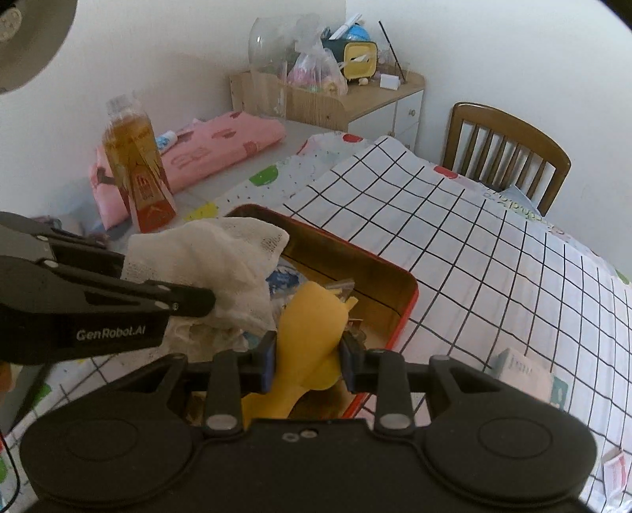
the spot at <335, 407> distance from viewpoint (centimeters): 20.7
the spot at <85, 112> observed depth (centimeters): 39.9
the spot at <435, 126> to the spot at <151, 210> depth separation (centimeters): 63.9
the spot at <159, 91> z distance from camera (centimeters): 51.5
the spot at <102, 115> depth value (centimeters): 43.3
